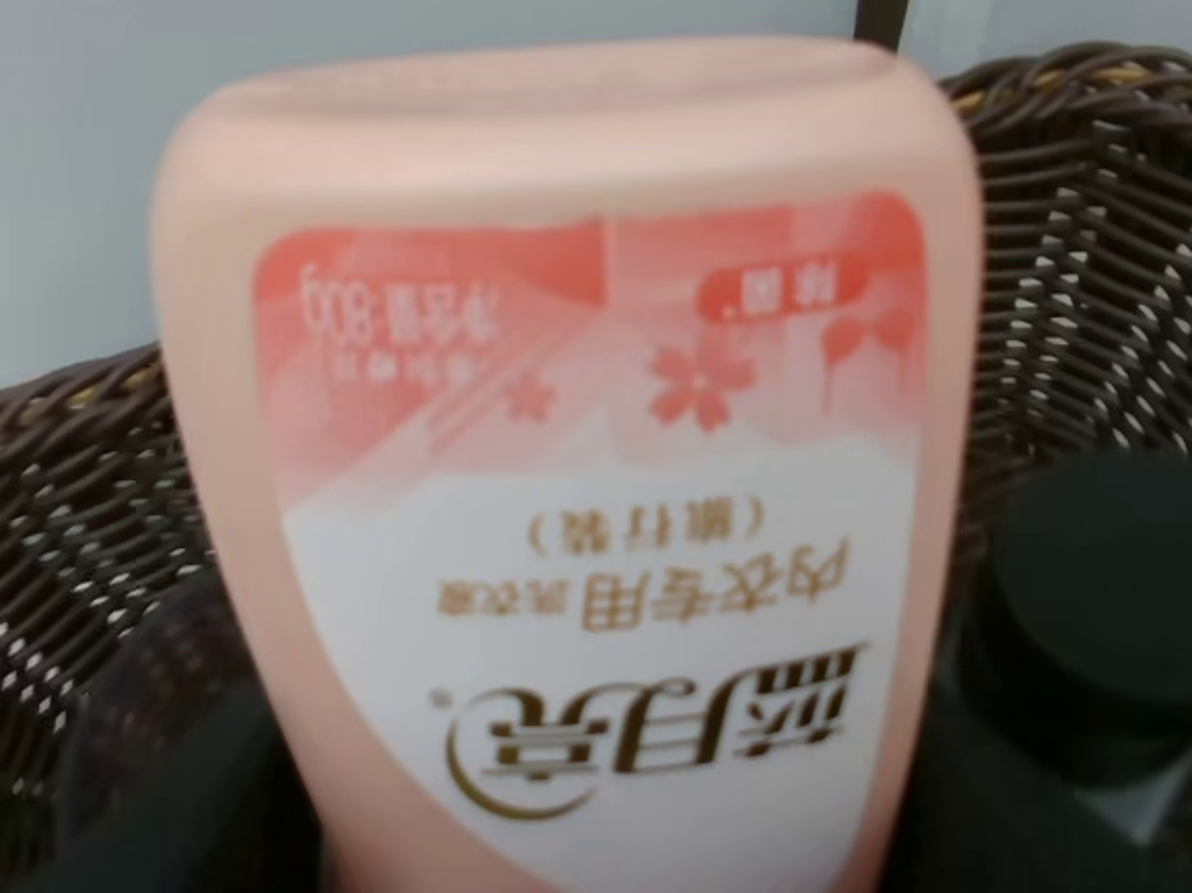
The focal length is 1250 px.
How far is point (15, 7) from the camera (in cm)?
27.3
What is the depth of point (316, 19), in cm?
29.4
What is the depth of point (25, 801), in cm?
28.7
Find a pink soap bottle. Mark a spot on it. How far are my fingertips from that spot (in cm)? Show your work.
Where the fingertips would meet: pixel (577, 712), depth ≈ 12.4 cm
Pink soap bottle: pixel (574, 462), depth ≈ 7.4 cm
Forward = object depth - fingertip depth = 7.4 - 12.4 = -5.0 cm
Right of the fingertips ≈ -0.2 cm
Down from the fingertips ≈ -2.7 cm
Straight-line distance = sqrt(forward^2 + right^2 + down^2) = sqrt((-5.0)^2 + (-0.2)^2 + (-2.7)^2) = 5.7 cm
